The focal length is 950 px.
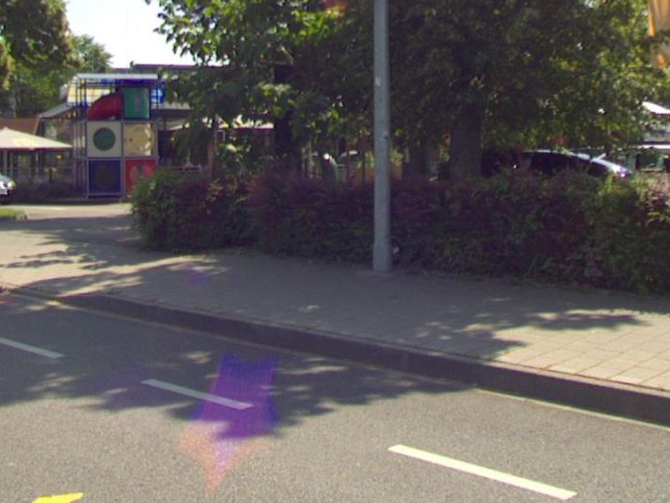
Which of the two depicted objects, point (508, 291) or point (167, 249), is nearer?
point (508, 291)

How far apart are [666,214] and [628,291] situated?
800 mm

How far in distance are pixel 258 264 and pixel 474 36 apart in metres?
3.57

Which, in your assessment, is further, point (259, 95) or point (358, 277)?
point (259, 95)

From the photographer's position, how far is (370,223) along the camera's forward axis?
35.1 feet

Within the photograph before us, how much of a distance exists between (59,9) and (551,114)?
14637mm

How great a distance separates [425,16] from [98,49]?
52.8 metres

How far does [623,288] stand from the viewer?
9.03m

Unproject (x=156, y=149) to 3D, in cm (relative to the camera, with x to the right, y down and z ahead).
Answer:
(-594, -329, 3102)

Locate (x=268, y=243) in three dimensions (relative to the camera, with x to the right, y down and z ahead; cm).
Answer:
(-83, -10, 1172)

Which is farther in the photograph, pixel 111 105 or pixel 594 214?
pixel 111 105

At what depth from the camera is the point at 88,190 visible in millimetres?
30291

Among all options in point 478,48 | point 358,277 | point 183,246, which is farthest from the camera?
point 183,246

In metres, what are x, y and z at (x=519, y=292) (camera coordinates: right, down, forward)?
(1.73, 0.36, 9.22)

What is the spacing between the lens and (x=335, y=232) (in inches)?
433

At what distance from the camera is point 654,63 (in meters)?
11.8

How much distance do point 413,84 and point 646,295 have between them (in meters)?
3.84

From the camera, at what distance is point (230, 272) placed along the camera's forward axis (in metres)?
10.6

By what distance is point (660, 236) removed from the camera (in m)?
8.67

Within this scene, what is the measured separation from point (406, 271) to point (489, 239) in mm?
1041

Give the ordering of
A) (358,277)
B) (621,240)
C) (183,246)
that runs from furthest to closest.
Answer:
(183,246)
(358,277)
(621,240)

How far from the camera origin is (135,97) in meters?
30.9

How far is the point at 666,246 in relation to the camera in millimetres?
8673
